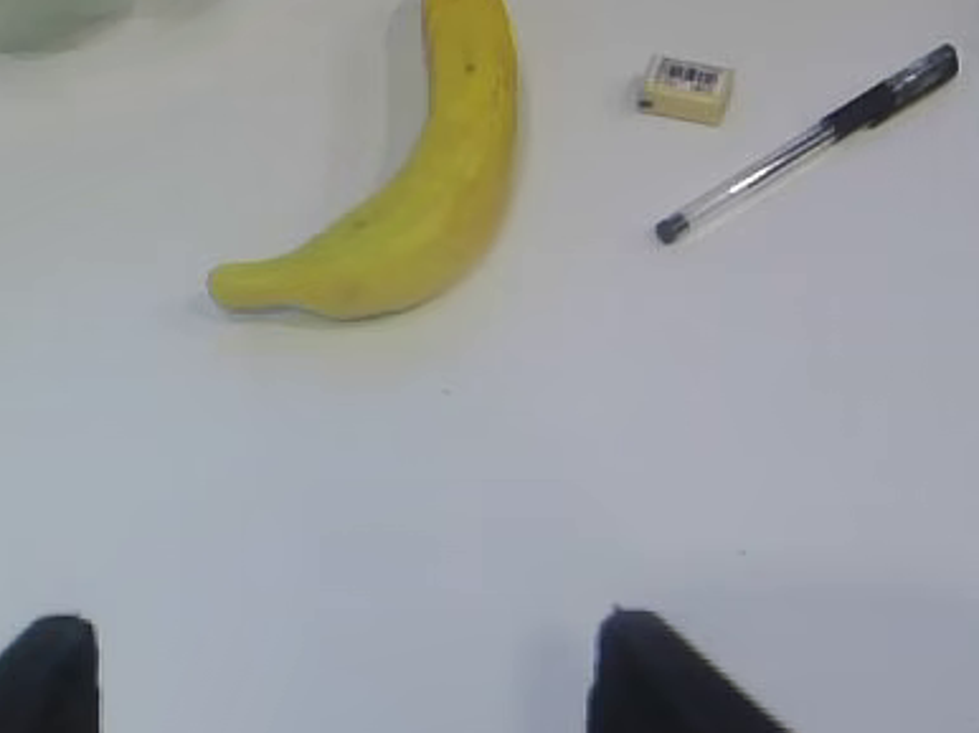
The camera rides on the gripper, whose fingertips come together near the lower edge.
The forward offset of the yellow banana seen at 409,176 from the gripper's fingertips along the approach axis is 32.2 cm.
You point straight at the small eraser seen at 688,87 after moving 13.5 cm to the right and 0.3 cm up.
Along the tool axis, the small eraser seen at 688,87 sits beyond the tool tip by 38.4 cm.
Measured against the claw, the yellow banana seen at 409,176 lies right.
